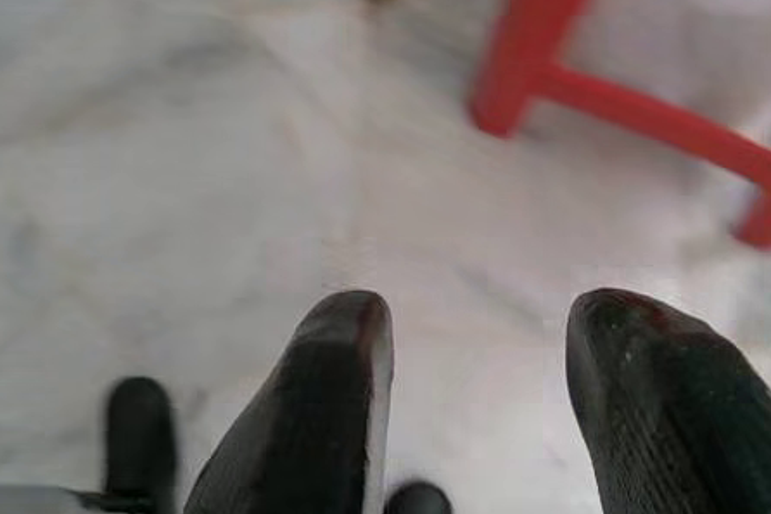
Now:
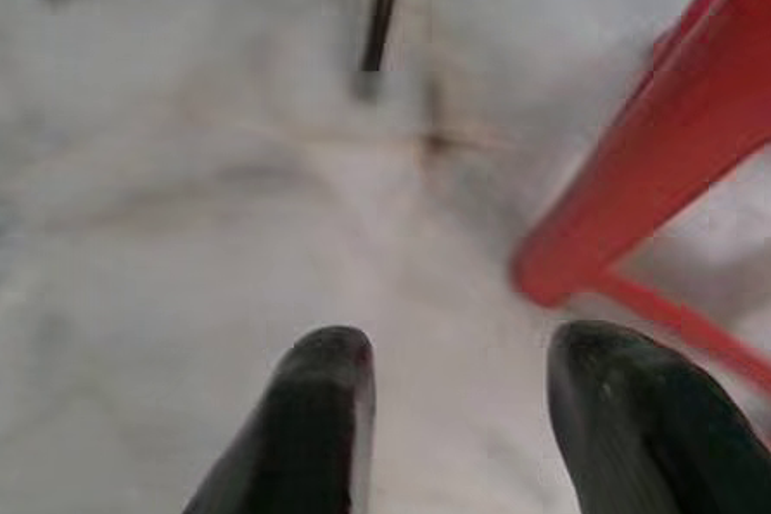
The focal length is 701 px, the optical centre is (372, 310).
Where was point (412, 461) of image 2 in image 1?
[395, 302]
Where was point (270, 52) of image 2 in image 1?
out of view
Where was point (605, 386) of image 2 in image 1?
on the gripper
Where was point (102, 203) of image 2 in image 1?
[53, 109]
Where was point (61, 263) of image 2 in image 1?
[23, 174]
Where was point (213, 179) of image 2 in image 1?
[159, 67]
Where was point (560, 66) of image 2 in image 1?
out of view
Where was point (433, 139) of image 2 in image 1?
out of view
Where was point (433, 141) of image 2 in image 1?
out of view
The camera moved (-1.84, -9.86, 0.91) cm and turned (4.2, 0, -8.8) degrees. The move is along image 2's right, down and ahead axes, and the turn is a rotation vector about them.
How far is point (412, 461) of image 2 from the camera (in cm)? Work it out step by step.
Same point in image 1: (395, 302)
Lens distortion: small
Corrected for the turn = (395, 302) rotated by (-4.2, 0, 8.8) degrees = (392, 357)
Parallax in y = 357 − 461 = -104 px
Pixels from centre = 357 − 310 = 47 px
Depth = (focal length × move down − pixels from centre × move ahead) ÷ parallax = (701 × (-9.86) − 47 × 0.91) ÷ (-104) = (-6911.86 − 42.77) ÷ (-104) = -6954.63 ÷ (-104) = 66.9 cm
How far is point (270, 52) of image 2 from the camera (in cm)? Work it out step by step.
Same point in image 1: out of view, so can't triangulate
Estimated depth ≈ 81.6 cm
